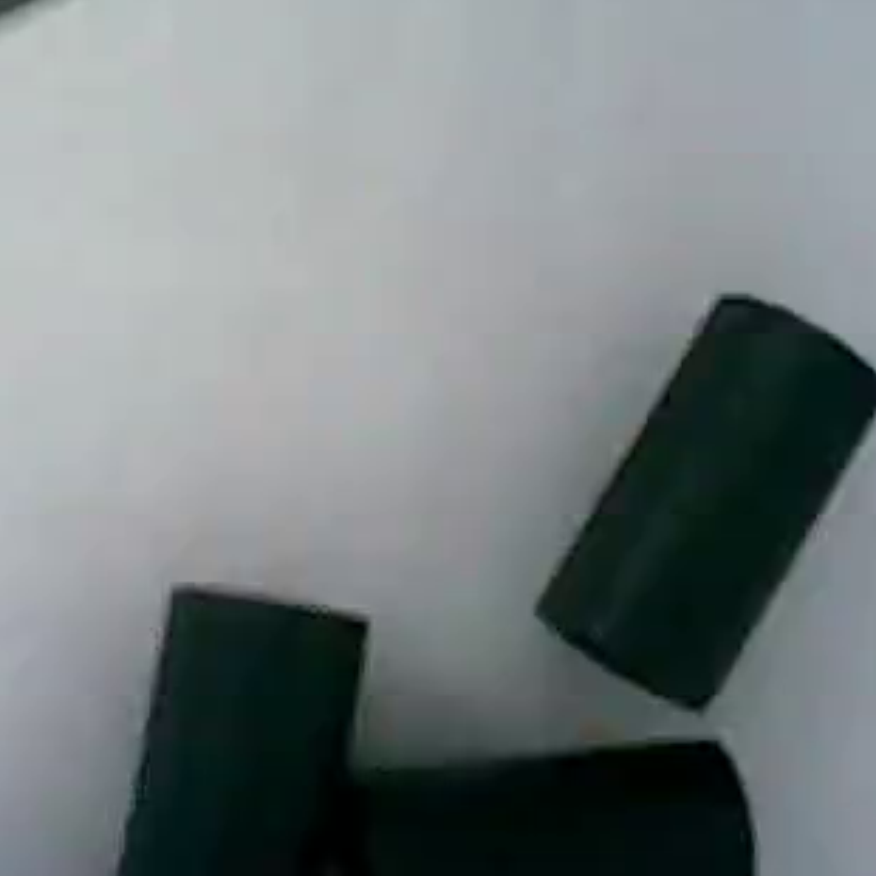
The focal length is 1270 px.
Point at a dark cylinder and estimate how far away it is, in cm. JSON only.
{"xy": [710, 529], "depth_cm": 21.7}
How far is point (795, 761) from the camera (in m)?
0.258
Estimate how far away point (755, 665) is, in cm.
25.9
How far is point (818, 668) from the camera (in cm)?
25.9
